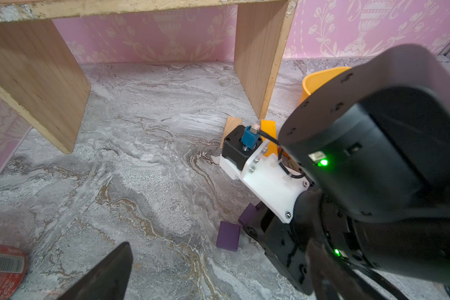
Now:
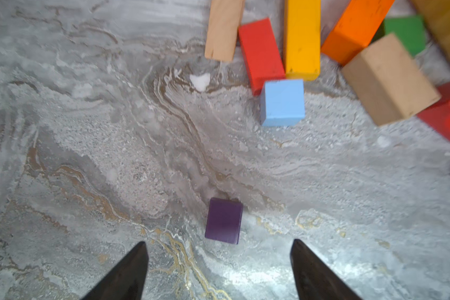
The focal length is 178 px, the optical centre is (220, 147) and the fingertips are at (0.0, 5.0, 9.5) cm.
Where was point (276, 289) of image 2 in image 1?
[263, 292]
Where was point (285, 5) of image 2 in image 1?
[260, 129]
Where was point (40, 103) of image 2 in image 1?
[118, 161]
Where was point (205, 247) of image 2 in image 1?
[214, 258]
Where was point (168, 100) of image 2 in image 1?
[197, 166]
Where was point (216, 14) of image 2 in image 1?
[227, 130]
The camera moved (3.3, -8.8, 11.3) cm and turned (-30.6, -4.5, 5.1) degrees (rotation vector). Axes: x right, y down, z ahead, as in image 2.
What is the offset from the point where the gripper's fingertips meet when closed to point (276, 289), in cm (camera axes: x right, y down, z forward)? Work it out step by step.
In image 1: (263, 292)
Lens distortion: small
With the camera's turn undone = (263, 292) rotated by (30.6, 4.5, -5.1) degrees = (274, 172)
Disparity in y = 172 - 289 = -117 px
Pixels from centre = 172 - 147 = 25 px
Depth = (focal length × move down - pixels from centre × move ahead) / disparity = (178 × (-8.8) - 25 × 11.3) / (-117) = (-1566.4 - 282.5) / (-117) = -1848.9 / (-117) = 15.8 cm
Right of the camera ≈ 5.1 cm
Down from the camera ≈ 11.8 cm
From the fingertips = (right, down, depth) - fingertips = (5.1, 11.8, 15.8) - (0.0, 5.0, 9.5) = (5.1, 6.8, 6.3) cm
Between the fingers? no
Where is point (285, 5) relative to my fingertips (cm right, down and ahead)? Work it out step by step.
In image 1: (260, 129)
Lens distortion: small
With the camera's turn undone = (260, 129) rotated by (30.6, 4.5, -5.1) degrees = (280, 8)
Disparity in x = 280 - 285 = -5 px, too small to triangulate
Depth ≈ 16.9 cm
Right of the camera ≈ 6.3 cm
Down from the camera ≈ -12.7 cm
From the fingertips = (right, down, depth) - fingertips = (6.3, -12.7, 16.9) - (0.0, 5.0, 9.5) = (6.3, -17.7, 7.4) cm
Between the fingers? no
